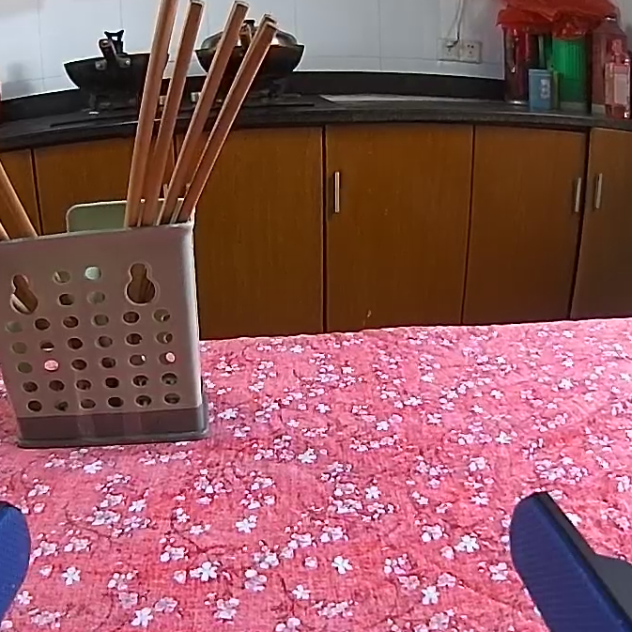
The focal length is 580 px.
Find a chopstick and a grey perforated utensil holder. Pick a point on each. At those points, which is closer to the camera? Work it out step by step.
Chopstick: pixel (160, 33), depth ~ 22.5 cm
Grey perforated utensil holder: pixel (97, 359), depth ~ 33.8 cm
Compare the depths: 22.5 < 33.8
Closer to the camera: chopstick
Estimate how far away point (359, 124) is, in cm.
140.5
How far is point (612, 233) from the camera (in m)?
1.566
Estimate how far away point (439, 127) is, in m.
1.418
